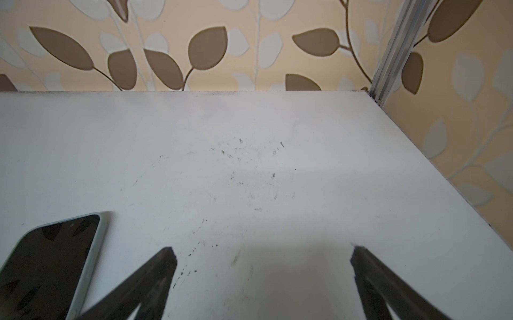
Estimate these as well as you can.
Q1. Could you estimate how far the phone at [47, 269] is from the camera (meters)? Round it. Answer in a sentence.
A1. The z-distance from the camera to the phone at [47, 269] is 0.17 meters.

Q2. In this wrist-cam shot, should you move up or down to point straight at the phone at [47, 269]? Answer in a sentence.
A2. In the camera picture, the vertical way to aim at the phone at [47, 269] is down.

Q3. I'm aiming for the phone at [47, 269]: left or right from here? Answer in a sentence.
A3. To bring the tool in line with the phone at [47, 269], nudge it left.

